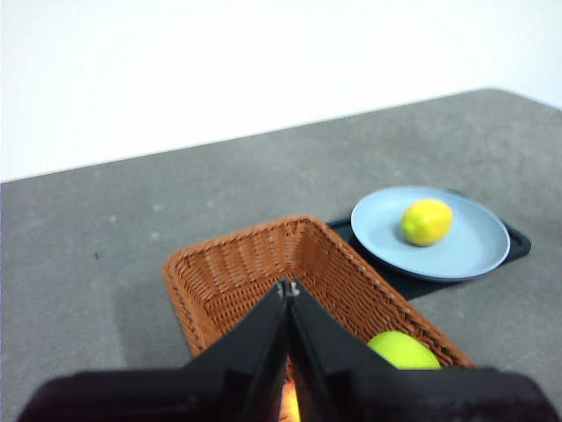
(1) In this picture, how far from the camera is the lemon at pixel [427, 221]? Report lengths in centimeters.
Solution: Approx. 51cm
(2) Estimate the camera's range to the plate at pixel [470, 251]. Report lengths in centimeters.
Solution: Approx. 52cm
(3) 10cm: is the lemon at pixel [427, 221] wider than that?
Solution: No
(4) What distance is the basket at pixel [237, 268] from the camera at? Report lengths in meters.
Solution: Approx. 0.47m
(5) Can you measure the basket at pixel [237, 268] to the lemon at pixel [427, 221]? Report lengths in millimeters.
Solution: Approx. 245mm
